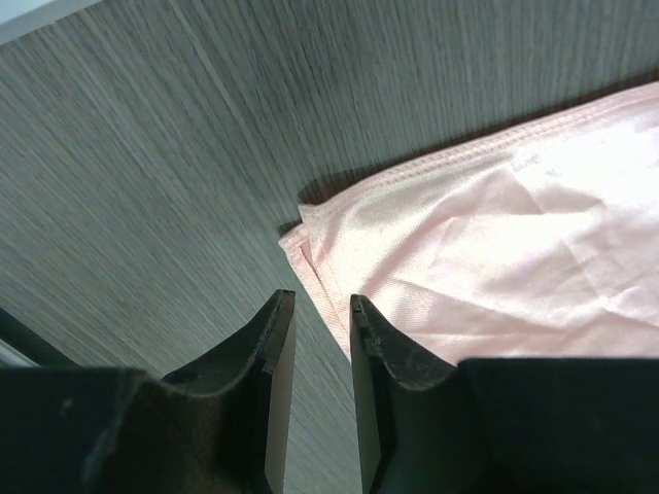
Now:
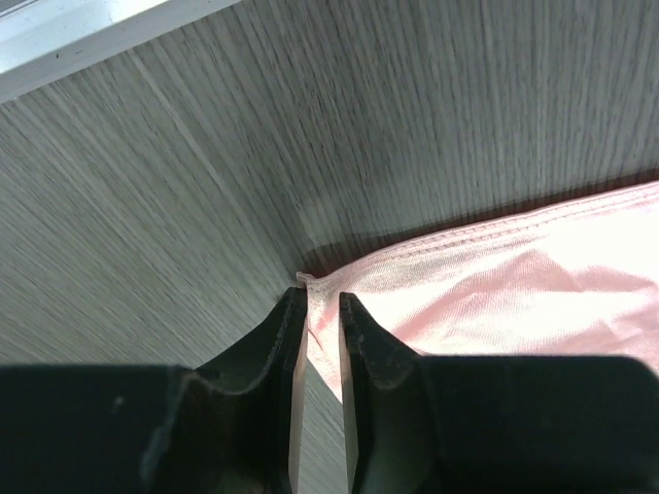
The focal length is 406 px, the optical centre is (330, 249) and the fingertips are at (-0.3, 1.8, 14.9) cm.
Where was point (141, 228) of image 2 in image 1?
[159, 155]
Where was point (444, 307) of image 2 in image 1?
[427, 232]
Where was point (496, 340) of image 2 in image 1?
[476, 268]
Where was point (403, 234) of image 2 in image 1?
[390, 157]
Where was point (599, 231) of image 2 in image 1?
[553, 151]
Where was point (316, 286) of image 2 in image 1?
[316, 212]
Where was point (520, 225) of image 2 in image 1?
[486, 147]
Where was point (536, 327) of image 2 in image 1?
[509, 253]
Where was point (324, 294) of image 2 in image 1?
[324, 221]
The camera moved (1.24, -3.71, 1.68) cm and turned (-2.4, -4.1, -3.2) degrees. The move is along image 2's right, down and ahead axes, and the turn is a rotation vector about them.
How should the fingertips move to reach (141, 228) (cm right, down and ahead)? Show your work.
In image 1: (159, 155)
Lens distortion: small
With the camera's turn undone = (159, 155) rotated by (2.4, 4.1, 3.2) degrees = (196, 131)
Shift in y = 131 - 228 = -97 px
Pixels from centre = 131 - 249 = -118 px
Depth = (focal length * move down - pixels from centre * move ahead) / shift = (406 * (-3.71) - (-118) * 1.68) / (-97) = (-1506.26 - (-198.24)) / (-97) = -1308.02 / (-97) = 13.5 cm
Right of the camera = (x - centre x) * depth / focal length = (141 - 330) * 13.5 / 406 = -6.3 cm
Down from the camera = (y - centre y) * depth / focal length = (228 - 249) * 13.5 / 406 = -0.7 cm
From the fingertips = (right, down, depth) - fingertips = (-6.3, -0.7, 13.5) - (-0.3, 1.8, 14.9) = (-6.0, -2.5, -1.4) cm
Between the fingers? no
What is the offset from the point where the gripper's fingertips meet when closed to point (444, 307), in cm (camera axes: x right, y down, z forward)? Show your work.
In image 1: (427, 232)
Lens distortion: small
With the camera's turn undone = (427, 232) rotated by (2.4, 4.1, 3.2) degrees = (460, 221)
Shift in y = 221 - 307 = -86 px
Pixels from centre = 221 - 249 = -28 px
Depth = (focal length * move down - pixels from centre * move ahead) / shift = (406 * (-3.71) - (-28) * 1.68) / (-86) = (-1506.26 - (-47.04)) / (-86) = -1459.22 / (-86) = 17.0 cm
Right of the camera = (x - centre x) * depth / focal length = (444 - 330) * 17.0 / 406 = 4.8 cm
Down from the camera = (y - centre y) * depth / focal length = (307 - 249) * 17.0 / 406 = 2.4 cm
From the fingertips = (right, down, depth) - fingertips = (4.8, 2.4, 17.0) - (-0.3, 1.8, 14.9) = (5.1, 0.6, 2.1) cm
Between the fingers? no
